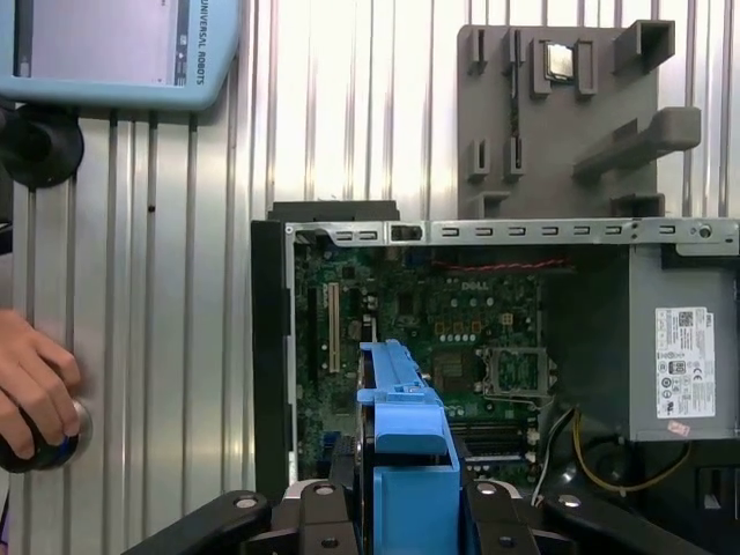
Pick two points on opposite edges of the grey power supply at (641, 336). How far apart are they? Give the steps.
Physical span ≈ 13.6 cm
Opposite edges: (639, 245), (645, 439)
Span in pixels = √((645 - 639)² + (439 - 245)²) = 194 px
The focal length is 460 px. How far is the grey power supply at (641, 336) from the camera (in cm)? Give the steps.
Depth = focal length × physical span / span in pixels = 460 × 13.6 / 194 = 32.2 cm
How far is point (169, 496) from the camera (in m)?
0.466
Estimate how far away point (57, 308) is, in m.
0.463
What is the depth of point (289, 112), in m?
0.470
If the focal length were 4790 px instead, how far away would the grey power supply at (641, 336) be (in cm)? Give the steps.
Depth = focal length × physical span / span in pixels = 4790 × 13.6 / 194 = 335.8 cm
